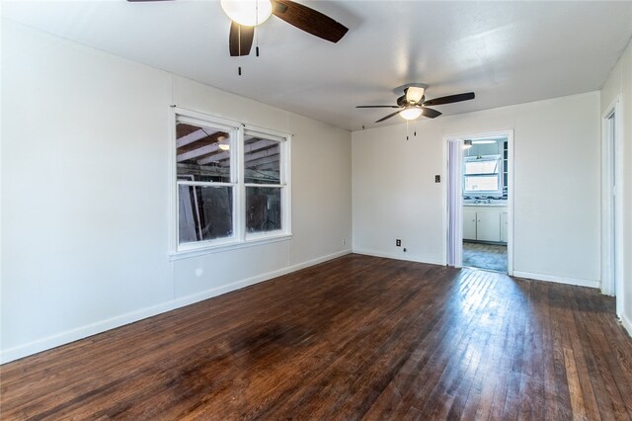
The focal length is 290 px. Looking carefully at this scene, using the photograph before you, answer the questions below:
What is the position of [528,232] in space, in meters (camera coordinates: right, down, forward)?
(3.22, 0.34, 4.45)

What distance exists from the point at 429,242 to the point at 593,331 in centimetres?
274

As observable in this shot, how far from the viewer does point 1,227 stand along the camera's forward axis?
2275 millimetres

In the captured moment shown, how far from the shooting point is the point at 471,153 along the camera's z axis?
8.09m

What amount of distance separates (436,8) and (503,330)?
284 cm

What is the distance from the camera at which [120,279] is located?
2.93 m

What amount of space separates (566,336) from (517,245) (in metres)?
2.14

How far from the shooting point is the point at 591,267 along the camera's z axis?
4.02 metres

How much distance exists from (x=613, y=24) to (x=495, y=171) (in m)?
5.93

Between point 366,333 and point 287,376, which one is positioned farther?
point 366,333

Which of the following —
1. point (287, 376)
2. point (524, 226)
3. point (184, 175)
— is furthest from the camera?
point (524, 226)

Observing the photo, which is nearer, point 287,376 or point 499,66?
point 287,376

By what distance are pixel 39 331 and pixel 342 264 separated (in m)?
4.03

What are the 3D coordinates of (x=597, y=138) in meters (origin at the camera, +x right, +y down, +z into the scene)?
(3.78, -0.96, 3.93)

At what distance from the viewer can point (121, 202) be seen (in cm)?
294

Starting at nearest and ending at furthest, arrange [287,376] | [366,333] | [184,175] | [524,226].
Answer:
[287,376], [366,333], [184,175], [524,226]

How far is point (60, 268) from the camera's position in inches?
101

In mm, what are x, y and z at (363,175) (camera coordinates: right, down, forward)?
(1008, -738, 6184)

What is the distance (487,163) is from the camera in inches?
313

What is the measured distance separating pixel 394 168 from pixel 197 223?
3.80m

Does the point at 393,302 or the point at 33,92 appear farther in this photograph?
the point at 393,302

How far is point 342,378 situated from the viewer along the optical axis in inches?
81.4

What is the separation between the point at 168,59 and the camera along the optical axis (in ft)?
9.71
